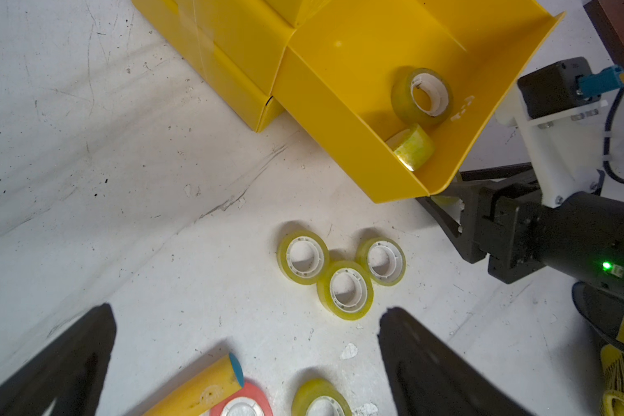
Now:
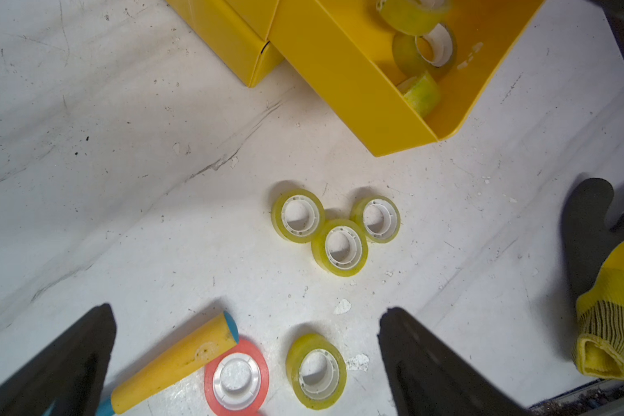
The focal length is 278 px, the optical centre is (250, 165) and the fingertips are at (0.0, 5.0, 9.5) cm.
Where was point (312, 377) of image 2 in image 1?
out of view
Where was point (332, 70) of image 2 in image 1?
[329, 126]
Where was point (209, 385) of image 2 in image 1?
out of view
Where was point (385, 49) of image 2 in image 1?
[383, 99]
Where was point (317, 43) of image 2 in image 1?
[315, 102]
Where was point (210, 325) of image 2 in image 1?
[216, 366]
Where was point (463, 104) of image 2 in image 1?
[454, 157]
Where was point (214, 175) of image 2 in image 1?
[222, 215]
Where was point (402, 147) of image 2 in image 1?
[397, 196]
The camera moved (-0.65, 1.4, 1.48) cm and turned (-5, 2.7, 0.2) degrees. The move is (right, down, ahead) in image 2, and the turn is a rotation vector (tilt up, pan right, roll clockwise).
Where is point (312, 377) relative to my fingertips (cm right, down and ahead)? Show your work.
Match in image 1: out of view, so can't triangulate
Estimated depth ≈ 24.4 cm
Right of the camera ≈ 5.4 cm
Down from the camera ≈ 17.5 cm
Offset = (right, down, depth) − fingertips = (5.4, 17.5, 24.4) − (0.0, 5.0, 9.5) = (5.4, 12.5, 14.9) cm
Between the fingers? no
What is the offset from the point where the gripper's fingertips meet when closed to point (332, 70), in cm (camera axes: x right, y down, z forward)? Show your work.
Match in image 1: (329, 126)
Lens distortion: small, but non-square pixels can throw off triangulation
Estimated depth ≈ 17.6 cm
Right of the camera ≈ 5.2 cm
Down from the camera ≈ -5.7 cm
Offset = (right, down, depth) − fingertips = (5.2, -5.7, 17.6) − (0.0, 5.0, 9.5) = (5.2, -10.7, 8.1) cm
Between the fingers? no
